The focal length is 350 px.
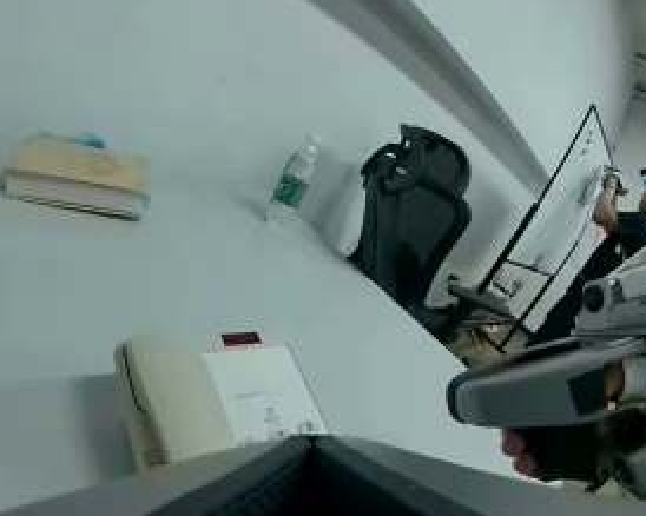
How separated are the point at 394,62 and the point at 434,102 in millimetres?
327

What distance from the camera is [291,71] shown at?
102.3cm

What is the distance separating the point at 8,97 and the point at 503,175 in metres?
2.473

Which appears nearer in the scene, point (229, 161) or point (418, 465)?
point (418, 465)

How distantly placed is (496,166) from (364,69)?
1.305 meters

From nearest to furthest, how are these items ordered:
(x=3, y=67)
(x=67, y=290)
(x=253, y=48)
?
(x=67, y=290) → (x=3, y=67) → (x=253, y=48)

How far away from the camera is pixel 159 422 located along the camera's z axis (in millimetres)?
188

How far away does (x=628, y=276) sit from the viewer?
19.3cm

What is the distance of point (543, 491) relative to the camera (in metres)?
0.064

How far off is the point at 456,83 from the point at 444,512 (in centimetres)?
172.6

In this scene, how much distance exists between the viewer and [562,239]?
2112 mm

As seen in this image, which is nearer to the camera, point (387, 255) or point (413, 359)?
point (413, 359)

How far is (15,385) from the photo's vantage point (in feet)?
0.731

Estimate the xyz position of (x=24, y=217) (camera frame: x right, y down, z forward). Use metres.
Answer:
(-0.407, -0.059, 0.398)

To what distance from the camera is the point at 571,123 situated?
6.980 ft

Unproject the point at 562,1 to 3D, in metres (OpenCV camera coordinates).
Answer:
(1.211, -1.298, 1.397)

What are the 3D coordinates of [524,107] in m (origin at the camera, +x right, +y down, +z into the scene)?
(1.047, -0.786, 1.655)

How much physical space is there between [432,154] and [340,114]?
0.352m

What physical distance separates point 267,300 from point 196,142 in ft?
2.127

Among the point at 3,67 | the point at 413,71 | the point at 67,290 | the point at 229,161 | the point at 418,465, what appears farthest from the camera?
the point at 413,71

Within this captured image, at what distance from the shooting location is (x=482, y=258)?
2674mm

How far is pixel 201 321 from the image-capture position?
417 millimetres

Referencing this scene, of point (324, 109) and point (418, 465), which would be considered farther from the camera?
point (324, 109)
